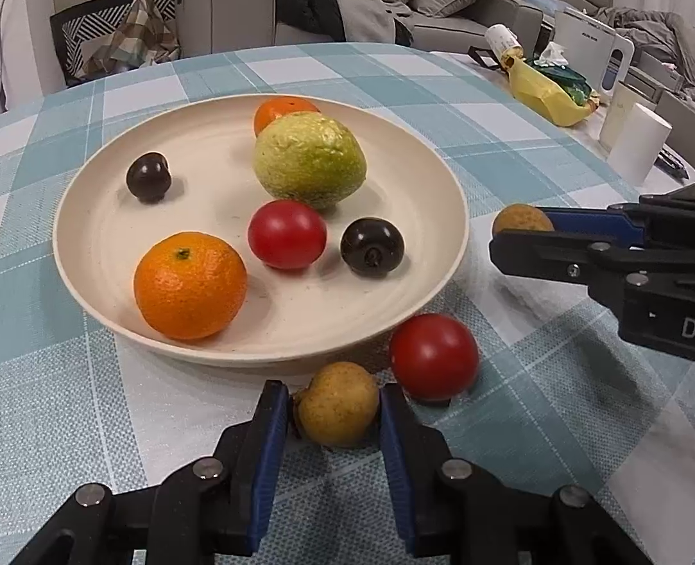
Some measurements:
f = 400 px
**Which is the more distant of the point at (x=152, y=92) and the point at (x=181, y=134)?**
the point at (x=152, y=92)

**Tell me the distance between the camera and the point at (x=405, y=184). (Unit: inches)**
about 9.5 in

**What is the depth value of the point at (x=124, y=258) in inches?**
about 7.0 in

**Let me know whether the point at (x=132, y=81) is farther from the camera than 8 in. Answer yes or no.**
yes

